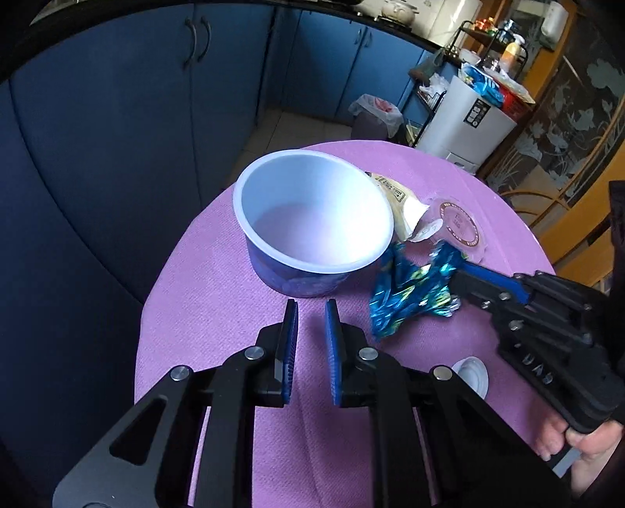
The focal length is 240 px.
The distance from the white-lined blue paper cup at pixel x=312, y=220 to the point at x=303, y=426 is 129 mm.
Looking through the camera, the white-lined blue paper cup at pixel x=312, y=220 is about 163 mm away.
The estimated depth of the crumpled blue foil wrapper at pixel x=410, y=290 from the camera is 131 mm.
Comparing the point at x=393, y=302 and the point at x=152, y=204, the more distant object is the point at x=152, y=204.
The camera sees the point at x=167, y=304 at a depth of 122 mm.
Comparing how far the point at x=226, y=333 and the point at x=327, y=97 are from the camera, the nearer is the point at x=226, y=333.
